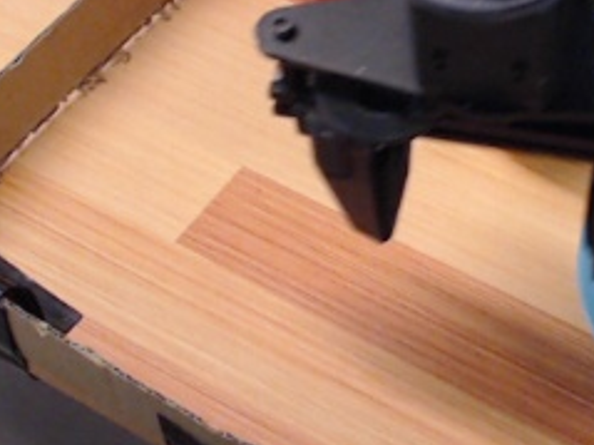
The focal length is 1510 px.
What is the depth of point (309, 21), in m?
0.328
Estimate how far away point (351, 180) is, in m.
0.344
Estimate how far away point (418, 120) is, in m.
0.336
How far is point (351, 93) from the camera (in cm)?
33.1
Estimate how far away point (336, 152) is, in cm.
33.5
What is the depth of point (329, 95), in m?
0.333
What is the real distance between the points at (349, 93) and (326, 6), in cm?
2.0
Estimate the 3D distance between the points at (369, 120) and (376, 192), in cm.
2.4
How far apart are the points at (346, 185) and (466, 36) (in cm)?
6.8
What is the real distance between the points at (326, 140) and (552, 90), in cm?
5.4
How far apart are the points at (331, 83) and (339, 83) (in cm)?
0.2
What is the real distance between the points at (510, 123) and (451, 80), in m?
0.016
